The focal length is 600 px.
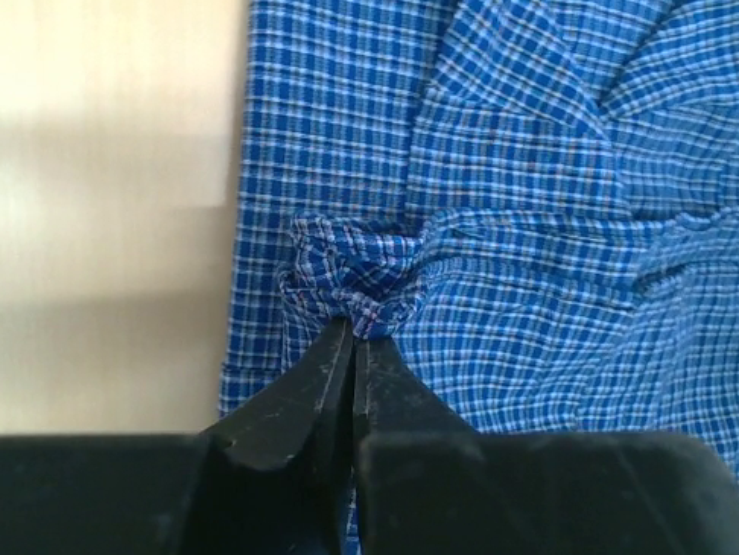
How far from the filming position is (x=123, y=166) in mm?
160

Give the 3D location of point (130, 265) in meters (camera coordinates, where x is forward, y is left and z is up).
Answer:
(0.165, 0.066, 0.003)

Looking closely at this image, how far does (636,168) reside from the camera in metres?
0.203

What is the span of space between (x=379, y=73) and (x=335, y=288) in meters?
0.067

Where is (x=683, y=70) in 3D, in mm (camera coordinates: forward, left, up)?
(200, -108, 71)

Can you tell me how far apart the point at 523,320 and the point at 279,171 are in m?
0.093

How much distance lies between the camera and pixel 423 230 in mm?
176

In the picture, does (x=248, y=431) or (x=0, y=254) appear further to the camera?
(x=0, y=254)

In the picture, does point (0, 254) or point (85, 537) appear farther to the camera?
point (0, 254)

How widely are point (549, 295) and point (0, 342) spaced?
0.161 metres

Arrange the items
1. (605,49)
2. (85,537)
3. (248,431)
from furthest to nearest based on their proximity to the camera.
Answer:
(605,49) → (248,431) → (85,537)

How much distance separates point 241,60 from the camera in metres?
0.168

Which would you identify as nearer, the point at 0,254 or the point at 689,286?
the point at 0,254

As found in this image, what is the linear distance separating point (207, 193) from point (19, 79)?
0.053 m

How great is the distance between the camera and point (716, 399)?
23.7cm

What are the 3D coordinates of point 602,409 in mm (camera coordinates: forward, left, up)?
(217, -86, -49)

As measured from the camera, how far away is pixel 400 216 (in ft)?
0.590

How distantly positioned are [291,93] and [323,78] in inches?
0.42

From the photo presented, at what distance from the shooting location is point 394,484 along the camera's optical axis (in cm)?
3.2

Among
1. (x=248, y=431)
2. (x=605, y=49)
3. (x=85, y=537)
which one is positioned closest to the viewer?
(x=85, y=537)

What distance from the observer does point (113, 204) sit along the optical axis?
6.33 inches

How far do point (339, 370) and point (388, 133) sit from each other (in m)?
0.093

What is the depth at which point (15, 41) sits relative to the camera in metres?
0.145
